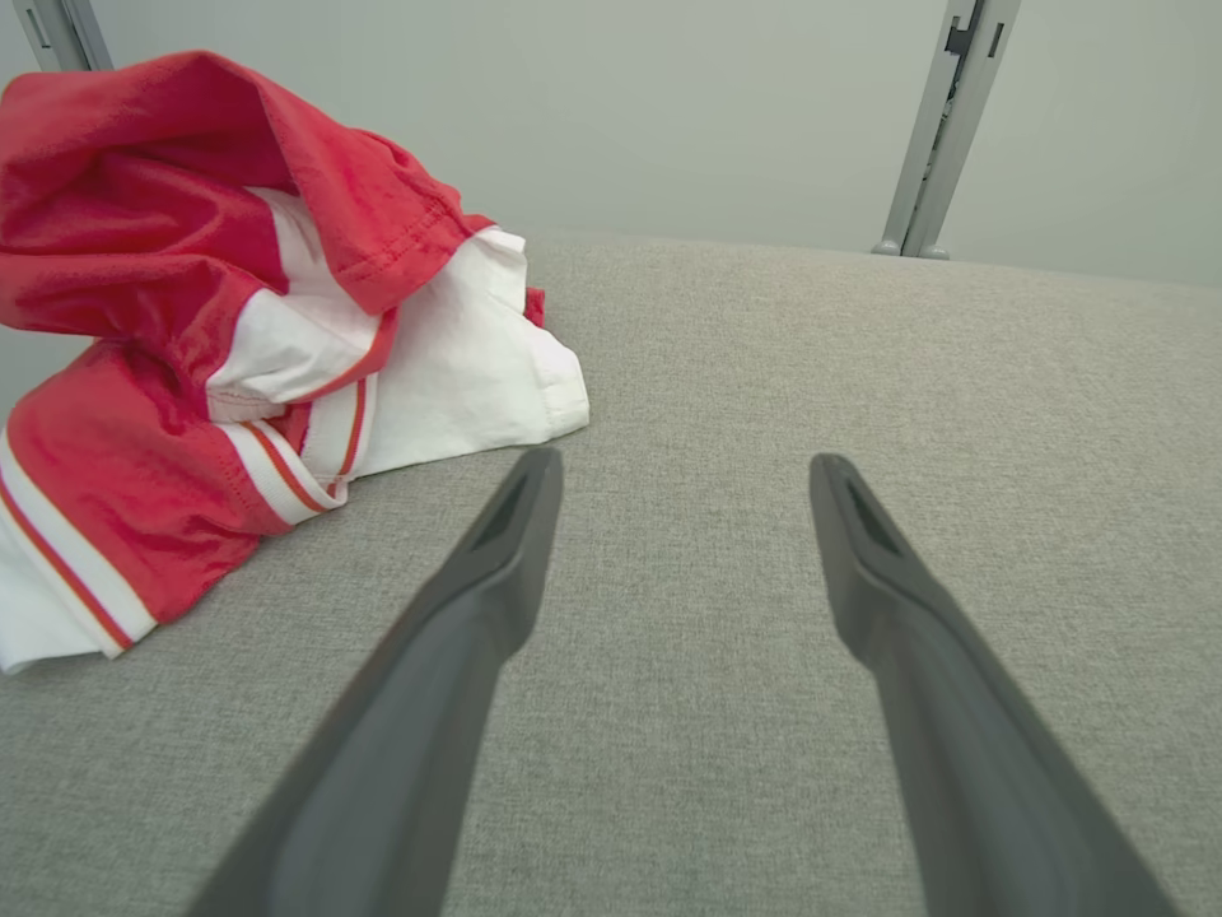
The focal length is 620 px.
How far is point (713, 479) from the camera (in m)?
0.26
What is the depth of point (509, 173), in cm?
79.0
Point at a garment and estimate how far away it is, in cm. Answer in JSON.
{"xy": [220, 343], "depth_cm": 20.1}
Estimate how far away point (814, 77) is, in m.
0.72
